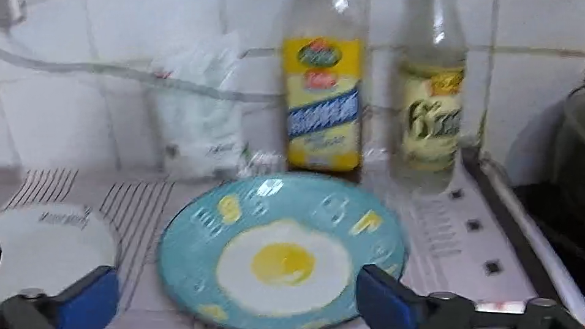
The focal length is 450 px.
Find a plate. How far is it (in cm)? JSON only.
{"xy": [264, 255], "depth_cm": 38.4}
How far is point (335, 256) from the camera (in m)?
0.374
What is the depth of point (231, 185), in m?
0.437
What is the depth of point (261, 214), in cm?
43.1
